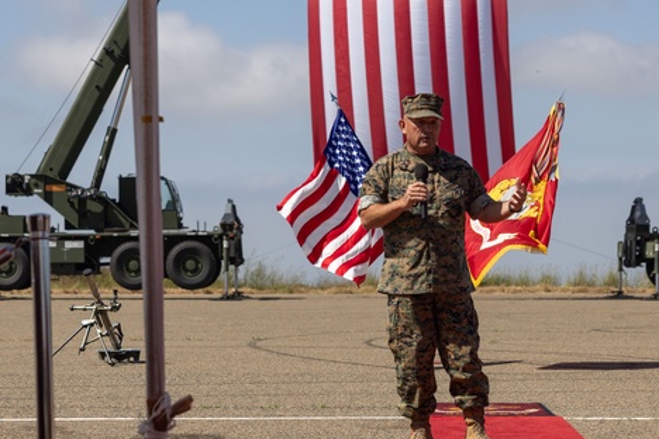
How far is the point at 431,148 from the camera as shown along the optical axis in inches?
317

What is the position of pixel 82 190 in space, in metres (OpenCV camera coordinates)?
(-5.68, -0.67, 36.66)

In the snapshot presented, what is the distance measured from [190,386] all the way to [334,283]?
27336mm

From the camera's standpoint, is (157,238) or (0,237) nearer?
(157,238)

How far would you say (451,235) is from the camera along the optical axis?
7.99 metres

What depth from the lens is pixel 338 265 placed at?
47.4ft

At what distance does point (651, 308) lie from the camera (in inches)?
1087

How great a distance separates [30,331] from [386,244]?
12.5m

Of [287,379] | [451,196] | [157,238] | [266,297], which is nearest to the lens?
[157,238]

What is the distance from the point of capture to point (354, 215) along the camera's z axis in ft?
47.4

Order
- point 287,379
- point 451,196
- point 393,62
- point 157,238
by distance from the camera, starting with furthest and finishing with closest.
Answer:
1. point 393,62
2. point 287,379
3. point 451,196
4. point 157,238

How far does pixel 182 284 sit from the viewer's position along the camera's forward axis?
3424 centimetres

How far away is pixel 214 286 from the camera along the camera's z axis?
39.5 meters

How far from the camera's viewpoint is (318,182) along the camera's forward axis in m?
14.6

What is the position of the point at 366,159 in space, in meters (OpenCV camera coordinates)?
(0.34, -0.55, 14.90)

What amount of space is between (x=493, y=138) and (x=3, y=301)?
55.0ft

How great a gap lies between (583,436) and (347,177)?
19.2 feet

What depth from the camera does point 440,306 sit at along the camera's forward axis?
26.2 feet

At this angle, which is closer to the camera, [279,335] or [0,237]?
[279,335]

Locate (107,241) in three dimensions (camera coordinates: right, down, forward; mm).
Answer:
(-5002, 490, 35998)

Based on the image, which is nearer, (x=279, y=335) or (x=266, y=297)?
(x=279, y=335)

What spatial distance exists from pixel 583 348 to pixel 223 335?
14.8 feet

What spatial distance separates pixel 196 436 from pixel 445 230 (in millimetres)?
2103
